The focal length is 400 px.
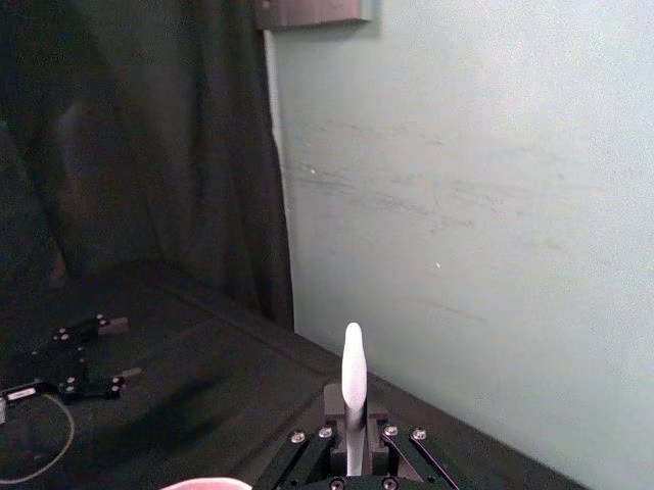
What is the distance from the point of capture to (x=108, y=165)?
83.5 centimetres

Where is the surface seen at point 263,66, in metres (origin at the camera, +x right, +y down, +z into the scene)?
(-0.138, -0.394, 0.879)

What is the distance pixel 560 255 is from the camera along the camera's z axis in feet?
2.128

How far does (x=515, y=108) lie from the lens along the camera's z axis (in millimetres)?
618

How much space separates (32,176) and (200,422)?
0.591 m

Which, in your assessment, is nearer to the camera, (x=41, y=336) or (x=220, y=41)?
(x=41, y=336)

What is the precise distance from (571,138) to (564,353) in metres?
0.370

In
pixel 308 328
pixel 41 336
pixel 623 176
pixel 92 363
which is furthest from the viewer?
pixel 308 328

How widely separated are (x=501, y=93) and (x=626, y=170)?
20.9 cm

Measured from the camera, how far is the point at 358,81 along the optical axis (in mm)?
775

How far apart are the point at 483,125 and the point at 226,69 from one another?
541 mm

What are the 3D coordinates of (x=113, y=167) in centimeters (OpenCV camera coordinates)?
(-44.7, -16.5, 84.2)

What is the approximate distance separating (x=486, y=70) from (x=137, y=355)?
708 millimetres

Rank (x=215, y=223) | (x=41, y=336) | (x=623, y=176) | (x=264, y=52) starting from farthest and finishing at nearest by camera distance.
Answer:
(x=215, y=223) > (x=264, y=52) > (x=41, y=336) > (x=623, y=176)

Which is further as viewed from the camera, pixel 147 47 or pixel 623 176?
pixel 147 47

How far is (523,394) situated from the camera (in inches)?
30.60

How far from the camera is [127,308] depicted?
2.478 feet

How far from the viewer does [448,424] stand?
0.494 meters

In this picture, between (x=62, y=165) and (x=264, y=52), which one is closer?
(x=62, y=165)

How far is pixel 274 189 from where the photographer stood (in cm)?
96.8

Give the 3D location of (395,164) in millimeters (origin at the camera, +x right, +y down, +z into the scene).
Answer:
(136, -159, 786)

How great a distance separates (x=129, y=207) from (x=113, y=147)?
0.442ft

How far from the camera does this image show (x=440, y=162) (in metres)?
0.726
